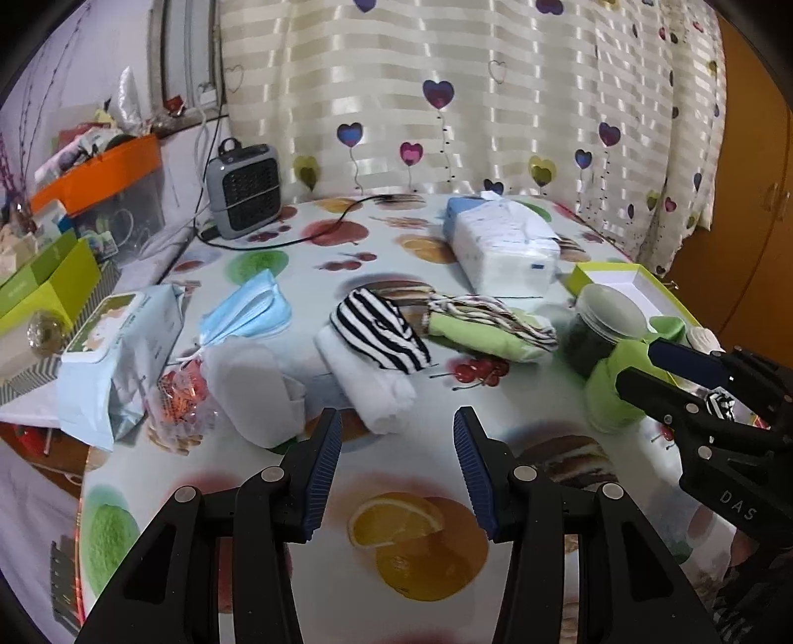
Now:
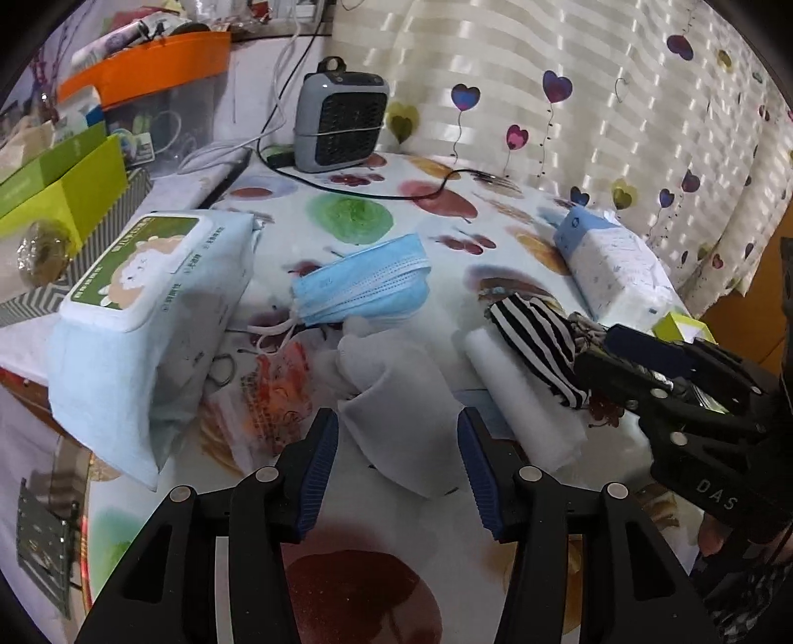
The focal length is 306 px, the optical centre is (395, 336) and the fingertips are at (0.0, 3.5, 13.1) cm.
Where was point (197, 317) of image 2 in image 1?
[137, 353]
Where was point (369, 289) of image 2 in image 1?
[238, 318]
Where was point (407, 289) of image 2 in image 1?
[267, 311]
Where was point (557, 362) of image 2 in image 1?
[375, 335]
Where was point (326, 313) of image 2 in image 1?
[216, 340]
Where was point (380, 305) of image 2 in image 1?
[252, 326]
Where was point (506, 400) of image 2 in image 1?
[343, 377]
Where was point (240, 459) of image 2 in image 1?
[164, 440]
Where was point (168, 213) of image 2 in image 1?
[119, 294]
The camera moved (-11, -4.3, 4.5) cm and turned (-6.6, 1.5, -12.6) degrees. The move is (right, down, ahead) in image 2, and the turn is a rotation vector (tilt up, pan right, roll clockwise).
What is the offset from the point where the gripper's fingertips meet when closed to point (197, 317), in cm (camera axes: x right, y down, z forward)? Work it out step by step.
Same point in image 1: (137, 353)
Lens distortion: too large to triangulate
Estimated depth ≈ 12.5 cm
Right of the camera ≈ -9.6 cm
Down from the camera ≈ -0.9 cm
Offset = (right, down, depth) − fingertips = (-9.6, -0.9, 12.5) − (0.0, 3.5, 13.1) = (-9.6, -4.4, -0.6) cm
Between the fingers? no
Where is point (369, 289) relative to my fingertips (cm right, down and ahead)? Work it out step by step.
Same point in image 1: (238, 318)
Lens distortion: too large to triangulate
Estimated depth ≈ 17.1 cm
Right of the camera = (x − centre x) × depth ÷ focal length = (369 − 395) × 17.1 ÷ 306 = -1.5 cm
Down from the camera = (y − centre y) × depth ÷ focal length = (289 − 336) × 17.1 ÷ 306 = -2.6 cm
Offset = (right, down, depth) − fingertips = (-1.5, -2.6, 17.1) − (0.0, 3.5, 13.1) = (-1.5, -6.1, 4.0) cm
Between the fingers? no
